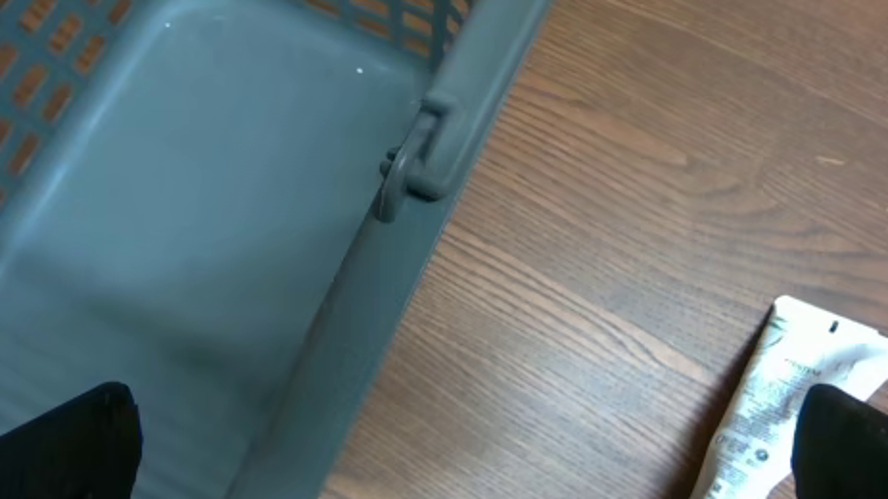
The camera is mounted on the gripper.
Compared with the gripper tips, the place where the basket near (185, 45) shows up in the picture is higher.
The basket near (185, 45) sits 0.397 m from the gripper's fingertips.
